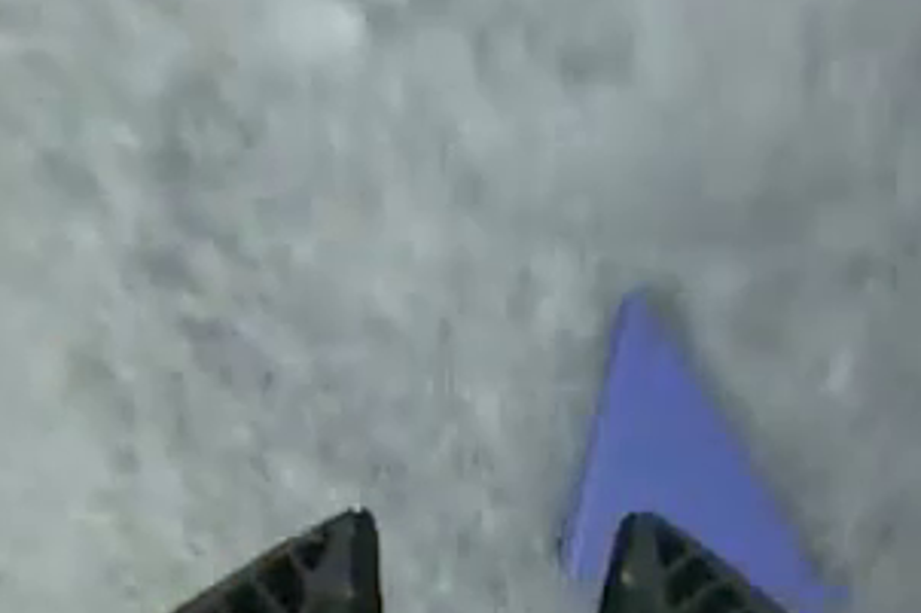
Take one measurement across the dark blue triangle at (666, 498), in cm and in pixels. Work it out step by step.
Actual size ~ 3.4 cm
Opposite edges: (565, 564), (744, 448)
Size in pixels = sqrt((744 - 565)**2 + (564 - 448)**2) = 213 px
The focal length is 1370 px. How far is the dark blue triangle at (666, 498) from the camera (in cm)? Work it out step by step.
Depth = focal length * actual size / size in pixels = 1370 * 3.4 / 213 = 21.9 cm
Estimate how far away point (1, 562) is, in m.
0.217
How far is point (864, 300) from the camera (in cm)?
22.8
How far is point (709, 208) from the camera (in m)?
0.225
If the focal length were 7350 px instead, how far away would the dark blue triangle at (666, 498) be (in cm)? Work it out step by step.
Depth = focal length * actual size / size in pixels = 7350 * 3.4 / 213 = 117.3 cm
